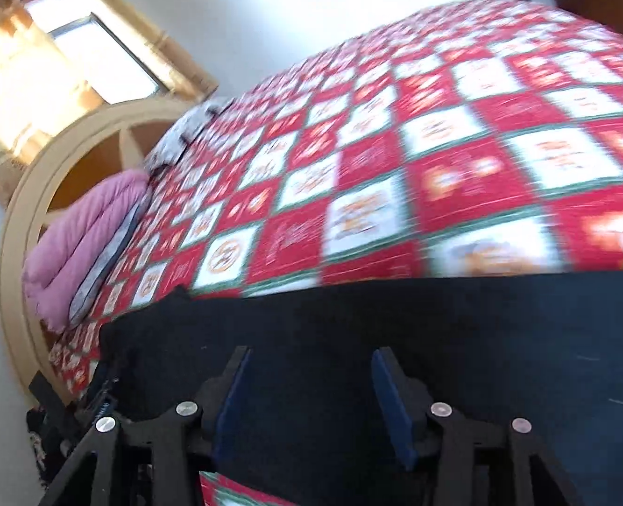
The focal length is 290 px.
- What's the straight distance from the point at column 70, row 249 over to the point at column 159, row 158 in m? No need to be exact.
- It comes to 0.59 metres.
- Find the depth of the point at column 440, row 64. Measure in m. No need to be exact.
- The depth is 0.38 metres.
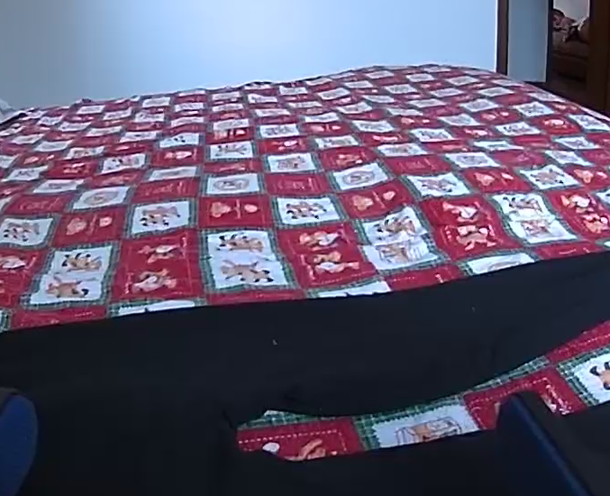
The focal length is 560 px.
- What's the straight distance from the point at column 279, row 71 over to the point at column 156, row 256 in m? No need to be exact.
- It comes to 2.05 metres.
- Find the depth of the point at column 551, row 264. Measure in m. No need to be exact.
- The depth is 0.56 metres.
